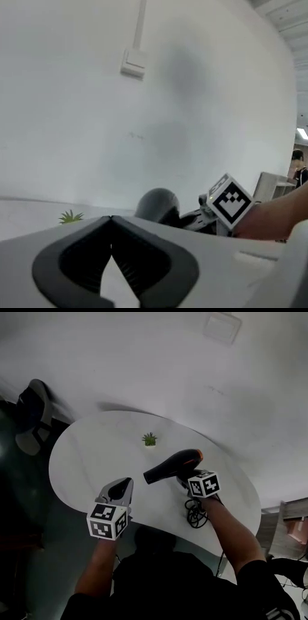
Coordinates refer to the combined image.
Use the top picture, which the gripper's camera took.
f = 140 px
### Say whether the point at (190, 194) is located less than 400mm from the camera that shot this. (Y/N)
N

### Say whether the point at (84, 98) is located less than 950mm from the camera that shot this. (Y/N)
Y

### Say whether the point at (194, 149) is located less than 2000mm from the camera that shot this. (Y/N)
Y

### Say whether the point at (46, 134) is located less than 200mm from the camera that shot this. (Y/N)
N

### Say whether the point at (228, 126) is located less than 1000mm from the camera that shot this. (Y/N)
Y

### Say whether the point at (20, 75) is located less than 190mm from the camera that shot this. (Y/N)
N

